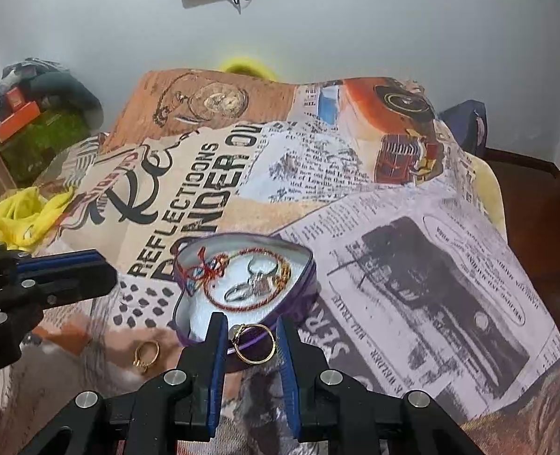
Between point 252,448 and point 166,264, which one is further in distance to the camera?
point 166,264

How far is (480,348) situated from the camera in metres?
0.144

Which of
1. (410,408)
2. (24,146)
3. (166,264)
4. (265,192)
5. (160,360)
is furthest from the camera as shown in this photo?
(24,146)

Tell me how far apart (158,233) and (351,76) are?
1.320m

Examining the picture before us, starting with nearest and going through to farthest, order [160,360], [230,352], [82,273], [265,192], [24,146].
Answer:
[82,273]
[230,352]
[160,360]
[265,192]
[24,146]

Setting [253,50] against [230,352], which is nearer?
[230,352]

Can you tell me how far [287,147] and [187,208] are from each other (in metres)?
0.148

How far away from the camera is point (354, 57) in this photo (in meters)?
1.179

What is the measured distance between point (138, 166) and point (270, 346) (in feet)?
1.042

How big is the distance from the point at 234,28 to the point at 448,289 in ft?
4.623

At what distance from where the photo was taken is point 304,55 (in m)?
1.209

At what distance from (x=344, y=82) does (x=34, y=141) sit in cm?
150.3

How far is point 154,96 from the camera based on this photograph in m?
0.594

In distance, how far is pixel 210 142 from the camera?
37.2 cm

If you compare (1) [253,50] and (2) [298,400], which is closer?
(2) [298,400]

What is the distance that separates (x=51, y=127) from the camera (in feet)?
3.811

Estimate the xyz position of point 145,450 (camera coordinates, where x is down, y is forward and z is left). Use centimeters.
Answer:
(4.9, 4.4, 2.8)

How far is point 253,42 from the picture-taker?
1.176 metres

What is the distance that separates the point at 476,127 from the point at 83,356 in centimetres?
149.3

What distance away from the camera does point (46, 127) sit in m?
1.131

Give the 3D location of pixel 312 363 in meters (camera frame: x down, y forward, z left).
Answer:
(0.043, 0.085, -0.011)

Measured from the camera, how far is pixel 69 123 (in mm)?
1298

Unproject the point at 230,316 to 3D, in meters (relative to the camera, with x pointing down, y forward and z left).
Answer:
(0.055, 0.170, 0.030)
